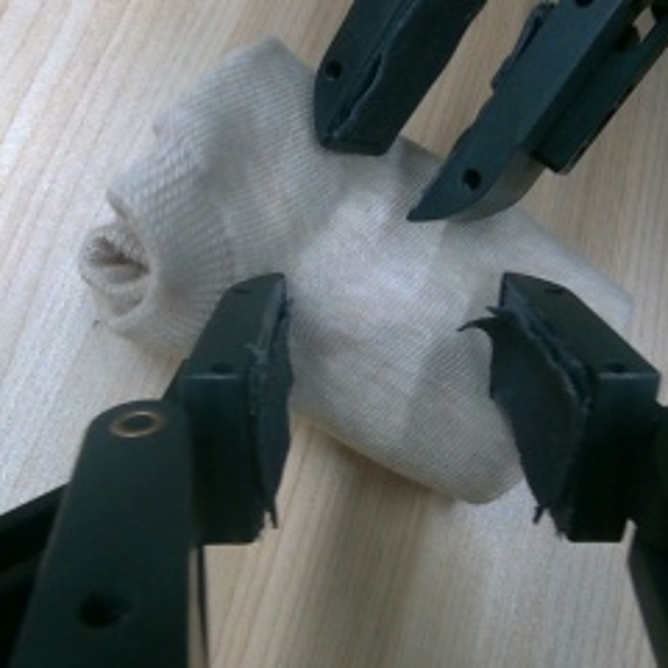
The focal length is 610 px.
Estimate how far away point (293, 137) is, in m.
0.11
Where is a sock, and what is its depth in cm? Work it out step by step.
Pixel: (235, 182)
Endpoints: (145, 155), (488, 393)
Apparent span = sqrt((488 - 145)**2 + (393 - 155)**2) = 417 px
Actual span ~ 6.5 cm
Depth = focal length * actual span / apparent span = 610 * 6.5 / 417 = 9.5 cm
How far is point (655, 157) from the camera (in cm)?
14.9
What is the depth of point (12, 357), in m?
0.12
